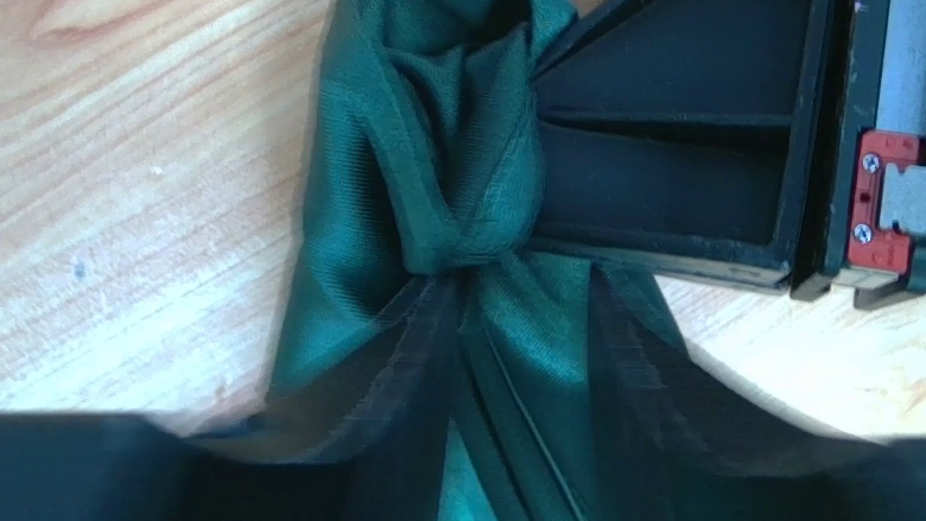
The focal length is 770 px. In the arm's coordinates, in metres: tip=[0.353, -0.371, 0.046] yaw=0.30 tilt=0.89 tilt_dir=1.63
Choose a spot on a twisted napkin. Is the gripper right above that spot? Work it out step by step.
Twisted napkin: at (425, 93)
Where the gripper would land: (499, 273)
Error right in the picture ≈ -0.018 m
Error up in the picture ≈ 0.038 m
Picture right, in the arm's axes = (cos(yaw), sin(yaw)) = (cos(0.30), sin(0.30)) = (0.955, 0.296)
Picture up, in the arm's axes = (-sin(yaw), cos(yaw)) = (-0.296, 0.955)
Move = error right · picture right + error up · picture up = -0.018 · (0.955, 0.296) + 0.038 · (-0.296, 0.955) = (-0.028, 0.031) m
New position = tip + move = (0.353, -0.371) + (-0.028, 0.031) = (0.325, -0.340) m
Distance to move = √((-0.028)² + 0.031²) = 0.042 m
Lined up (within 0.02 m)? 0.042 ≥ 0.02, so no
